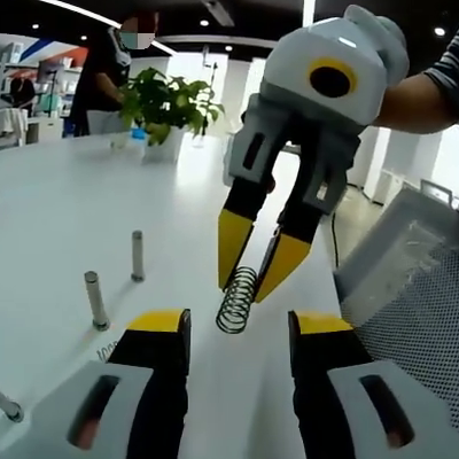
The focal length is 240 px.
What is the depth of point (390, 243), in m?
0.27
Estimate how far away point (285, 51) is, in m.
0.11
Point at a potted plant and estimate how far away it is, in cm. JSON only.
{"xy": [166, 106], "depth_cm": 71.2}
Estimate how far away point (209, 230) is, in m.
0.40
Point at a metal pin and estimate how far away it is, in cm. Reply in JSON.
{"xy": [100, 321], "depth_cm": 17.0}
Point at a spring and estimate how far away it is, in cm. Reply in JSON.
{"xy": [240, 290], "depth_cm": 13.5}
